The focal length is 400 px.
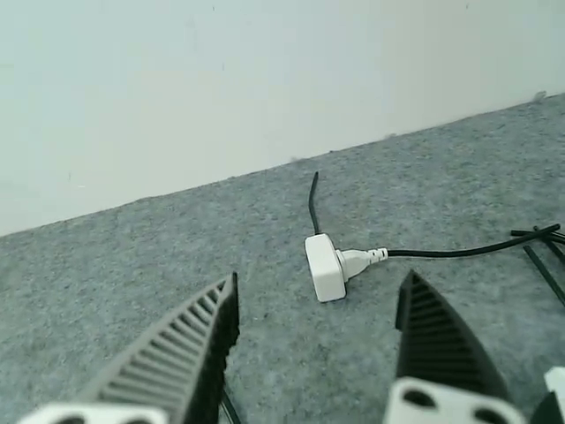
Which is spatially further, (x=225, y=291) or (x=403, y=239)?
(x=403, y=239)

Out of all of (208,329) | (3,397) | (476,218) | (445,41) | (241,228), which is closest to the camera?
(208,329)

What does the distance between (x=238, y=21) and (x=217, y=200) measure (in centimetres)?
17.9

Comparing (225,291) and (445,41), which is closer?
(225,291)

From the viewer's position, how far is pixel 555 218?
1.044ft

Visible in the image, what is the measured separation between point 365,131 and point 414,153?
0.207 feet

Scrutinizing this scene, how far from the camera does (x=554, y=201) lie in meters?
0.34

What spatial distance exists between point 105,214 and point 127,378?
408 millimetres

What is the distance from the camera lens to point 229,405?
9.35 inches

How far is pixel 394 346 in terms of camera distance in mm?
252

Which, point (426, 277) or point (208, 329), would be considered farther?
point (426, 277)

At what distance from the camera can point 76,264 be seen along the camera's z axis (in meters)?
0.38

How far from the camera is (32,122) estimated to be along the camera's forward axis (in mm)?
400

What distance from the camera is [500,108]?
1.585 ft

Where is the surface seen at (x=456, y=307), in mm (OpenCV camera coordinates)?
(118, 64, 267)

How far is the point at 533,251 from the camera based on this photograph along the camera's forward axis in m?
0.29

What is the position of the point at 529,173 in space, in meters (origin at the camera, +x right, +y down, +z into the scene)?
(0.232, -0.036, 0.372)

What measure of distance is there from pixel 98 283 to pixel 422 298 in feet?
1.05

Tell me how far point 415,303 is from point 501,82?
45.7cm

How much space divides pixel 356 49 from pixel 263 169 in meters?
0.16

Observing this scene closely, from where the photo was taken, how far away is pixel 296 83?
0.43 meters

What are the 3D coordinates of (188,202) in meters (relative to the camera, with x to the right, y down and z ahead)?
(-0.102, -0.010, 0.441)

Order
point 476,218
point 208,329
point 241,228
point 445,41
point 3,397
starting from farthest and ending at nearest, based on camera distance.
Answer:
1. point 445,41
2. point 241,228
3. point 476,218
4. point 3,397
5. point 208,329
